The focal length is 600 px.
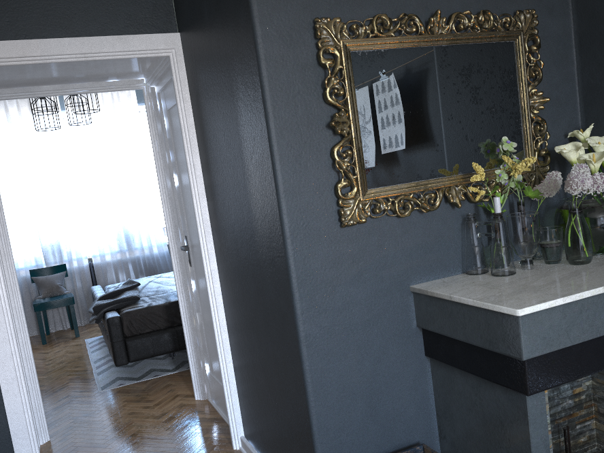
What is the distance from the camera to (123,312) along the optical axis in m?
4.94

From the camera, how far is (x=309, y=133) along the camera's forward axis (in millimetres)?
2247

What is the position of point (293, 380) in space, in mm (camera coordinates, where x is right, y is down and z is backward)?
(-34, 618, -2398)

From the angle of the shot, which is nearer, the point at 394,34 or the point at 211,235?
the point at 394,34

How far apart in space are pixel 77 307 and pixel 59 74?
174 inches

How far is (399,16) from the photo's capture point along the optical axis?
2.33 meters

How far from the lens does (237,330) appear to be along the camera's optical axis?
3.10m

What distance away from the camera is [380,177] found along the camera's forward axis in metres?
2.34

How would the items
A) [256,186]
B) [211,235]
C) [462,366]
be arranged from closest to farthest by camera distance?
[462,366]
[256,186]
[211,235]

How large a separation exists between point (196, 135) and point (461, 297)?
1.69 metres

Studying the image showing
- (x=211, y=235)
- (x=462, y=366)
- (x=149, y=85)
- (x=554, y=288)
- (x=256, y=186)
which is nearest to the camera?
(x=554, y=288)

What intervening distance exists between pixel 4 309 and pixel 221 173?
123 centimetres

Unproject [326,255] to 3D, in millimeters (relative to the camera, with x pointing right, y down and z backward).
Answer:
(92, 110, -2287)

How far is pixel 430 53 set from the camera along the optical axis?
7.92ft

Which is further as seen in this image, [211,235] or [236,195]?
[211,235]

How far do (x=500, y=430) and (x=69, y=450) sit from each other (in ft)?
8.88

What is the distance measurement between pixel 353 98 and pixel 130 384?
343 cm

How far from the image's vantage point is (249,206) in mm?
2551

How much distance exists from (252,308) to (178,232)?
150 cm

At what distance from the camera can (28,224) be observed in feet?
23.1

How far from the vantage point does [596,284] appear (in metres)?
2.05

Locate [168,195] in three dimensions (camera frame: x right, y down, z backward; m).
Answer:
(-0.90, -0.21, -4.08)

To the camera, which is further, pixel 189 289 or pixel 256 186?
pixel 189 289
